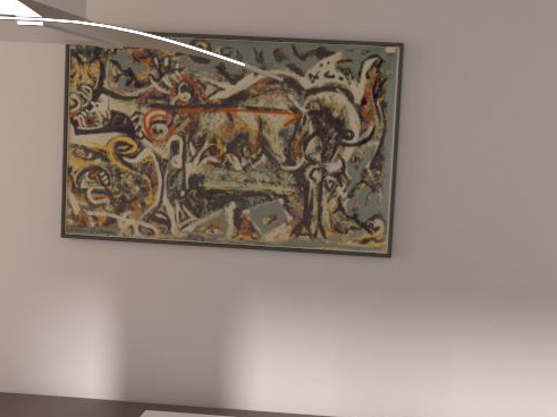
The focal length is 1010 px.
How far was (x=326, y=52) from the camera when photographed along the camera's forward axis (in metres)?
3.75

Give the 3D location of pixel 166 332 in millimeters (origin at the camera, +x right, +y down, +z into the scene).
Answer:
(-436, 484, 3923)

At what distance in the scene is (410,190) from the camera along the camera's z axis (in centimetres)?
377

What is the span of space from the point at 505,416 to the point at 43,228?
192 centimetres

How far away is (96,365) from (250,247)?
78cm

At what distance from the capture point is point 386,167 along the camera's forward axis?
375 centimetres

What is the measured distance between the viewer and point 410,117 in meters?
3.74

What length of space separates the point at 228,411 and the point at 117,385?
0.47 metres

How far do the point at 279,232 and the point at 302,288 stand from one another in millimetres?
231

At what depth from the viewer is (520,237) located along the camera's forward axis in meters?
3.73

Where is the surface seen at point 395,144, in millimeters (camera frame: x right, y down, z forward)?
(435, -238, 3737)

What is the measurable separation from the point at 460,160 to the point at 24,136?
1.67 m

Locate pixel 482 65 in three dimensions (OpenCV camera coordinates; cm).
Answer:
(75, -53, 370)

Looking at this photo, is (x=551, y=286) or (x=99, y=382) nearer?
(x=551, y=286)

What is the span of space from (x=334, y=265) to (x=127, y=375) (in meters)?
0.92

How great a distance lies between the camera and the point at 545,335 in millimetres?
3748

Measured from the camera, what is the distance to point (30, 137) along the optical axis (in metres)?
3.92

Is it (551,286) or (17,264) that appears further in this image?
(17,264)

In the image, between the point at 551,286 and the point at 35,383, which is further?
the point at 35,383

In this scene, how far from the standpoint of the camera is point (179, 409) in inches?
151

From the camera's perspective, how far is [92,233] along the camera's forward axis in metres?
3.91
